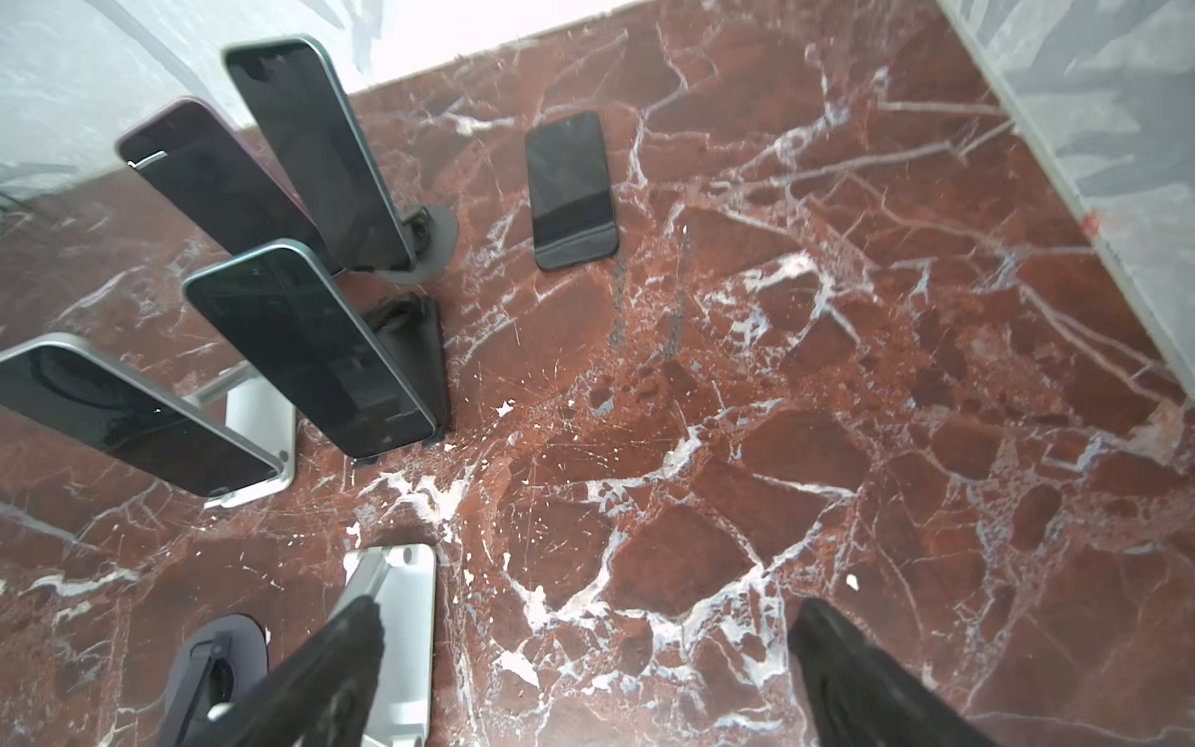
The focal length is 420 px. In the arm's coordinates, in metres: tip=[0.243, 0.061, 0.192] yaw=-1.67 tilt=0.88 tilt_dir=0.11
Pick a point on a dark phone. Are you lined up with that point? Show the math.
Dark phone: pixel (574, 226)
Spot straight below the gripper: (651, 581)
Error right in the picture: about -0.045 m
Error up in the picture: about 0.256 m
Picture right, in the arm's axes = (cos(yaw), sin(yaw)) = (cos(-1.67), sin(-1.67)) = (-0.099, -0.995)
Picture up, in the arm's axes = (-sin(yaw), cos(yaw)) = (0.995, -0.099)
Move = error right * picture right + error up * picture up = -0.045 * (-0.099, -0.995) + 0.256 * (0.995, -0.099) = (0.259, 0.019) m
New position = tip + move = (0.243, 0.061) + (0.259, 0.019) = (0.502, 0.080) m
Distance to move = sqrt(0.259^2 + 0.019^2) = 0.260 m
Lined up (within 0.02 m)? 0.260 >= 0.02, so no
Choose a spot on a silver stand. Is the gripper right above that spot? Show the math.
Silver stand: pixel (259, 413)
Spot straight below the gripper: (651, 581)
Error right in the picture: about -0.321 m
Error up in the picture: about 0.123 m
Picture right, in the arm's axes = (cos(yaw), sin(yaw)) = (cos(-1.67), sin(-1.67)) = (-0.099, -0.995)
Picture up, in the arm's axes = (-sin(yaw), cos(yaw)) = (0.995, -0.099)
Move = error right * picture right + error up * picture up = -0.321 * (-0.099, -0.995) + 0.123 * (0.995, -0.099) = (0.154, 0.307) m
New position = tip + move = (0.243, 0.061) + (0.154, 0.307) = (0.397, 0.368) m
Distance to move = sqrt(0.154^2 + 0.307^2) = 0.343 m
Lined up (within 0.02 m)? 0.343 >= 0.02, so no
